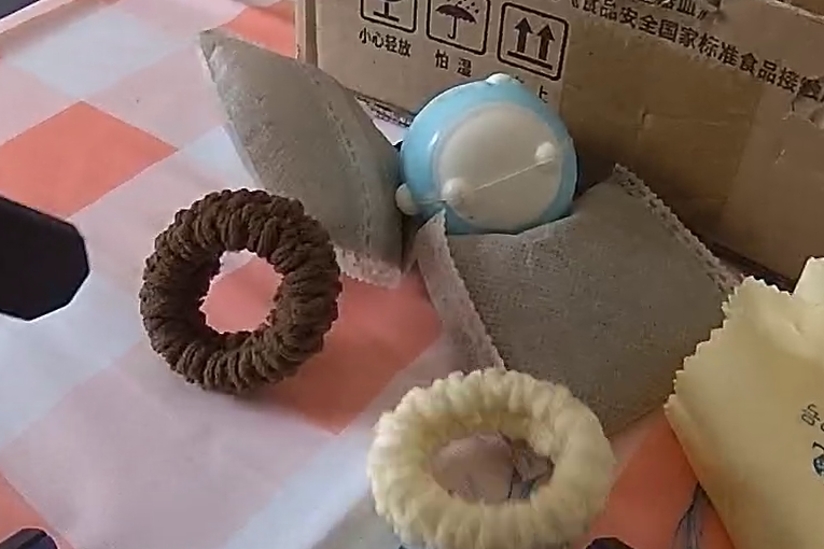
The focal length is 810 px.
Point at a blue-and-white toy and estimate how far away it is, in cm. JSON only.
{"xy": [490, 159], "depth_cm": 18.3}
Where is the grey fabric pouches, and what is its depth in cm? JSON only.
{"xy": [576, 308], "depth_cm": 17.6}
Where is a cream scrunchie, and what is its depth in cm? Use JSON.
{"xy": [490, 470], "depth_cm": 16.5}
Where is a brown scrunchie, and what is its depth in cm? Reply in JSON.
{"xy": [241, 294], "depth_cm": 20.2}
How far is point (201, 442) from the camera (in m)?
0.170
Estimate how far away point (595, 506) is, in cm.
14.3
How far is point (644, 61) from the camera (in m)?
0.190
